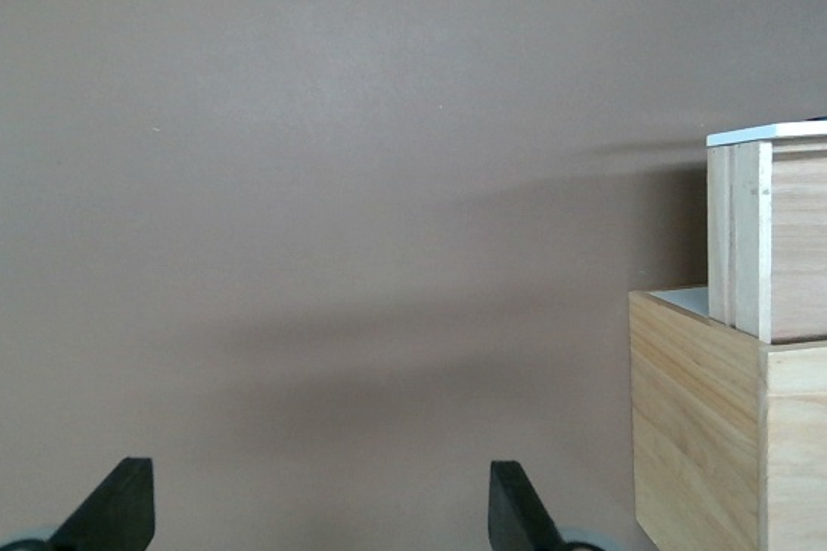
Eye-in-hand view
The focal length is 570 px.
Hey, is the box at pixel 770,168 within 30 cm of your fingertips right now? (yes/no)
no

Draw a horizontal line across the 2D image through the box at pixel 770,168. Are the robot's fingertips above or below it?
below

